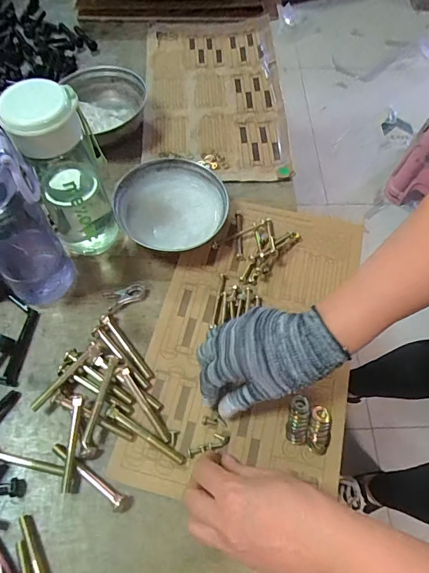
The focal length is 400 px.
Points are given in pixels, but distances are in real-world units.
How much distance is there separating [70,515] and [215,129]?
0.561 m

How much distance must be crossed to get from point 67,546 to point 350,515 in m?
0.271

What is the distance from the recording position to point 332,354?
0.349m

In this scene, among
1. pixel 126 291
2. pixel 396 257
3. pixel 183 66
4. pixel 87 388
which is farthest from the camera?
pixel 183 66

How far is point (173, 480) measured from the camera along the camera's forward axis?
0.399 m

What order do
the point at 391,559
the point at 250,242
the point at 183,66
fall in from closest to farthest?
the point at 391,559 → the point at 250,242 → the point at 183,66

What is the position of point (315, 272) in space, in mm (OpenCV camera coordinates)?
(130, -18, 519)

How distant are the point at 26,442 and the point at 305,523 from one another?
0.298 m

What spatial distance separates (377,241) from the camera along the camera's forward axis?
147.8 centimetres

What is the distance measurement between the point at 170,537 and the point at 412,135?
1921 millimetres

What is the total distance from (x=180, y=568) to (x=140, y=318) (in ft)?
0.871

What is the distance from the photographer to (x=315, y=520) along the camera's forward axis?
29.9 centimetres

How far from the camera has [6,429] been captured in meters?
0.427

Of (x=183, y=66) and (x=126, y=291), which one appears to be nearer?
(x=126, y=291)

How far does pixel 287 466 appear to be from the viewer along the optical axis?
1.330ft

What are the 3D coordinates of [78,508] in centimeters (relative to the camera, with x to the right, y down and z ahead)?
(-13.7, 22.4, 39.2)

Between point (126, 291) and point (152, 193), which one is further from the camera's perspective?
point (152, 193)

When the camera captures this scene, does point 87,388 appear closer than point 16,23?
Yes

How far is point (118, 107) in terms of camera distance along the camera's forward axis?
2.175 feet

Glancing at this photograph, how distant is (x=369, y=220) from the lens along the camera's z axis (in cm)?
154.5

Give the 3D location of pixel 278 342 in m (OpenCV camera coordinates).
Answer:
(0.058, 0.051, 0.360)

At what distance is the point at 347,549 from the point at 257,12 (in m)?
0.892

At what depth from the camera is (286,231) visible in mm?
553
